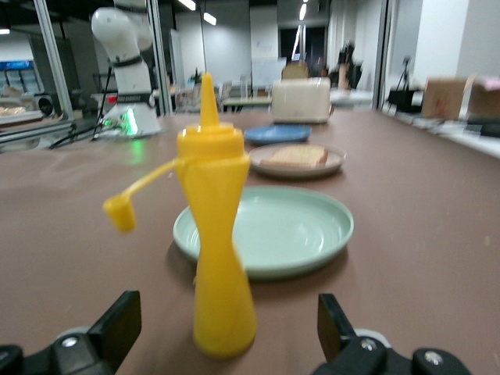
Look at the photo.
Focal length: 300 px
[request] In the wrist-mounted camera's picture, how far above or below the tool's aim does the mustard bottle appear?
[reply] 0.073 m up
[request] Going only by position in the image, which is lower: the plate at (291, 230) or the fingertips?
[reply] the fingertips
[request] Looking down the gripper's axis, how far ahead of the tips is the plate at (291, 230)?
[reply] 0.186 m
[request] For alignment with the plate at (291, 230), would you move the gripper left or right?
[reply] right
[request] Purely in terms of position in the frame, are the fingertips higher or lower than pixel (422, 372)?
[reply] higher
